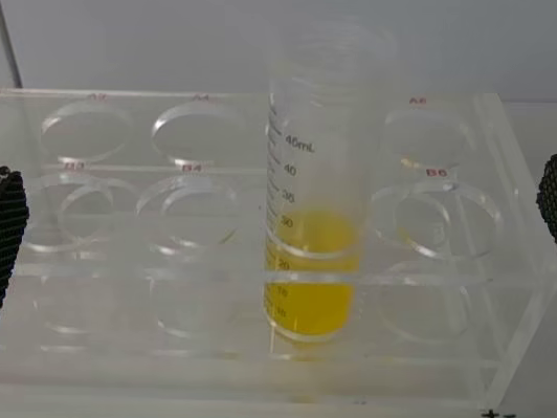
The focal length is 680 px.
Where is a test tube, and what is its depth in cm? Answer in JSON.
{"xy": [325, 122], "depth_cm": 15.9}
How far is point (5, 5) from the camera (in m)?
0.32
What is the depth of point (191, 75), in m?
0.35
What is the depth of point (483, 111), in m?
0.23
